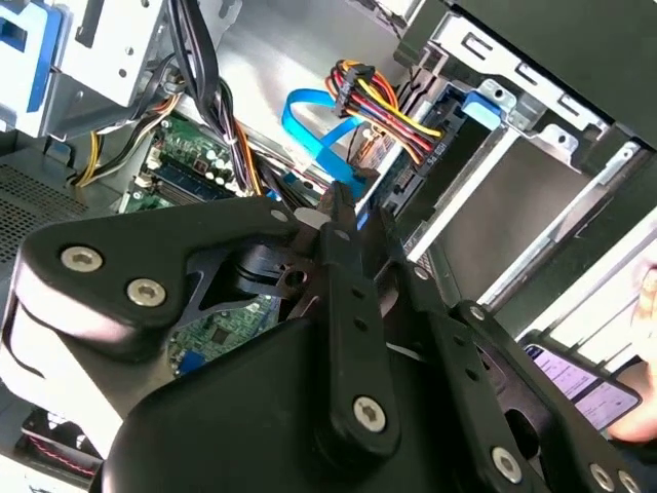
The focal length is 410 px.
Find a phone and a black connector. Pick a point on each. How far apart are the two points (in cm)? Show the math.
Phone: at (603, 400), depth ~ 44.1 cm
Black connector: at (361, 71), depth ~ 17.7 cm
Difference in the image plane ~ 37.9 cm
Depth difference = 44.1 - 17.7 = 26.4 cm
Straight-line distance = sqrt(difference in the image plane**2 + depth difference**2) = sqrt(37.9**2 + 26.4**2) = 46.2 cm
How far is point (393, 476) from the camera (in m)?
0.067
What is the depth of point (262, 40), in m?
0.312
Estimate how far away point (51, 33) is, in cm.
16.4
